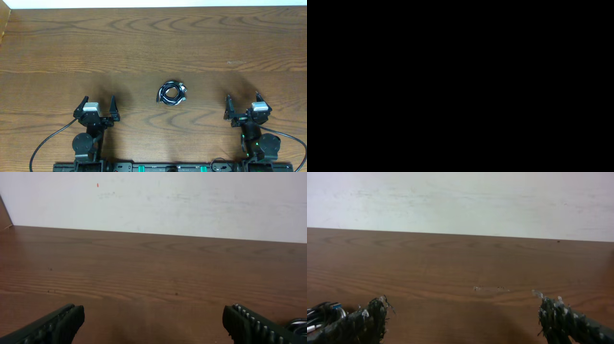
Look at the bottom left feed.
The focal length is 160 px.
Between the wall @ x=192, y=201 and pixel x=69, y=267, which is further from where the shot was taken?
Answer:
The wall @ x=192, y=201, I'd say.
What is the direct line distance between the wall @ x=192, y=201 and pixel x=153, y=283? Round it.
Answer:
That's roughly 0.35 m.
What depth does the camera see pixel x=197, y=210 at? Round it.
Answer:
Maybe 0.57 m.
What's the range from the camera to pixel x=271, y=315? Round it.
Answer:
0.31 m from the camera.
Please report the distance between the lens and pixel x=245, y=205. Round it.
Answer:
Somewhere near 0.56 m.
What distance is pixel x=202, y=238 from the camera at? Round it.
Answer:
Somewhere near 0.61 m.
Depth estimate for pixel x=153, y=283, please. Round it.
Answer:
Close to 0.37 m.
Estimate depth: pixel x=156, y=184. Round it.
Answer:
I'd estimate 0.53 m.
